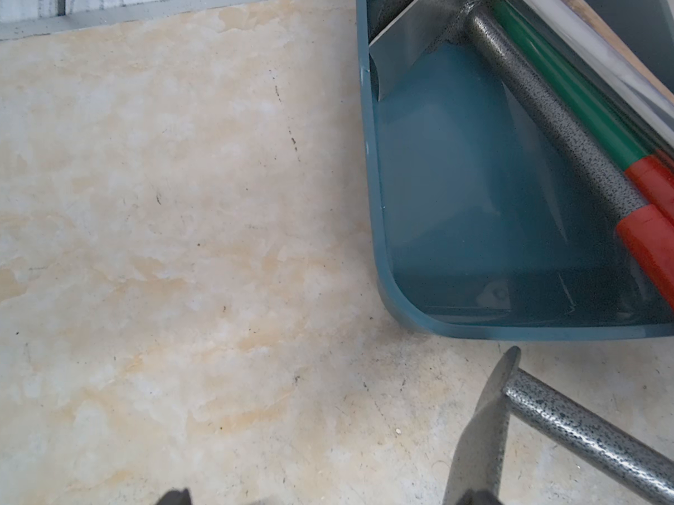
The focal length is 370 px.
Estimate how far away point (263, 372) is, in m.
0.278
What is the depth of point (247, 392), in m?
0.275
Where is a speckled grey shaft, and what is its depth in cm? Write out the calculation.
Location: (558, 122)
Edges: (467, 14), (630, 212)
Size in pixels = √((630 − 467)² + (212 − 14)²) = 256 px
True size ≈ 18.7 cm
Depth = focal length × true size ÷ size in pixels = 370 × 18.7 ÷ 256 = 27.0 cm
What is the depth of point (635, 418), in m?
0.284
